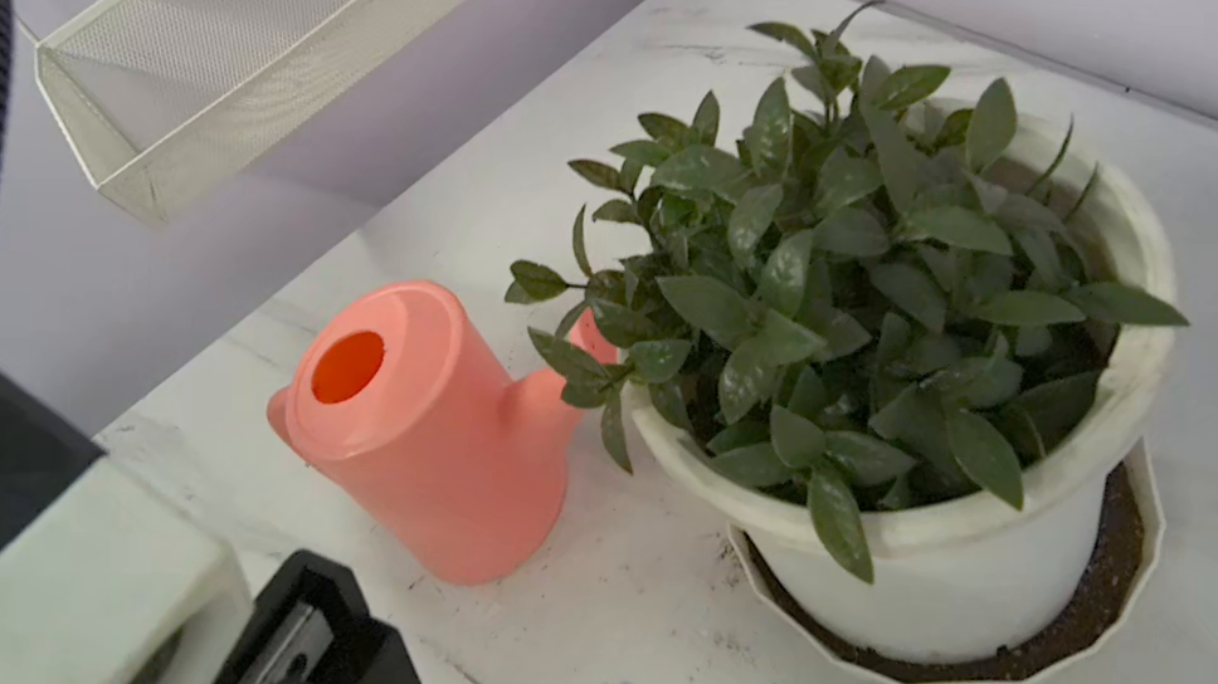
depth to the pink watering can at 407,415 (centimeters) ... 36.0
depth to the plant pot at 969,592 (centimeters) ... 27.4
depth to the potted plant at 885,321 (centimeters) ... 23.1
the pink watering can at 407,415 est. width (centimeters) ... 8.7
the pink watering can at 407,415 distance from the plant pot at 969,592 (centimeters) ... 21.7
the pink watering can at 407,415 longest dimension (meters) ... 0.144
